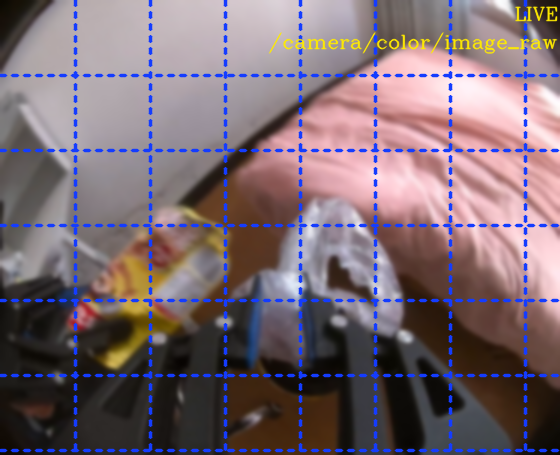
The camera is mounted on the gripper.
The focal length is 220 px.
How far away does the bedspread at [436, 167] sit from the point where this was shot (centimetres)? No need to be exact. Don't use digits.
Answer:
thirty-six centimetres
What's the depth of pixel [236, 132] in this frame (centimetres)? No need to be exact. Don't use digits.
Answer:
one hundred seven centimetres
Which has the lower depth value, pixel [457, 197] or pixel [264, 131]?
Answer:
pixel [457, 197]
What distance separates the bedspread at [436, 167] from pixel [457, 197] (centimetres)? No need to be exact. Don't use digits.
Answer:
nine centimetres
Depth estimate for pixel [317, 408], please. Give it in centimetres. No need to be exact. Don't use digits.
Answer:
fifty centimetres
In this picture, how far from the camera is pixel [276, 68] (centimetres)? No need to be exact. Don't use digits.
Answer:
one hundred one centimetres
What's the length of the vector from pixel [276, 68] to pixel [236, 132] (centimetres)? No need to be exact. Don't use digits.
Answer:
forty-eight centimetres
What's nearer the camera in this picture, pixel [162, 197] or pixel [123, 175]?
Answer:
pixel [123, 175]
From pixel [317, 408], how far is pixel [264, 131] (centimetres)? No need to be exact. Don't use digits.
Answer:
one hundred thirty-seven centimetres
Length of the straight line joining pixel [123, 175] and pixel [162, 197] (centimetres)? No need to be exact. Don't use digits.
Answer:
twenty-four centimetres
